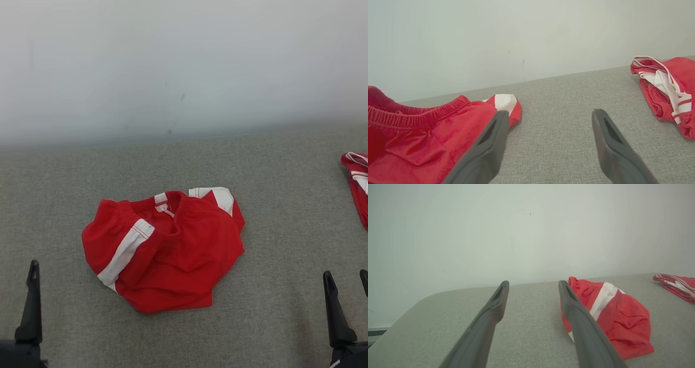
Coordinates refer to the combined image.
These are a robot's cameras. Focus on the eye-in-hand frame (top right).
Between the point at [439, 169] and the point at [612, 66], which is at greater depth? point at [612, 66]
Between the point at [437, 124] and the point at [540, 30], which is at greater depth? point at [540, 30]
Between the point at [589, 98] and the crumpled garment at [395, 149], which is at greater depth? point at [589, 98]
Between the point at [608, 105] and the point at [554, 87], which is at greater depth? point at [554, 87]
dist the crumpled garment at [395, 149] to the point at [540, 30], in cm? 44.5
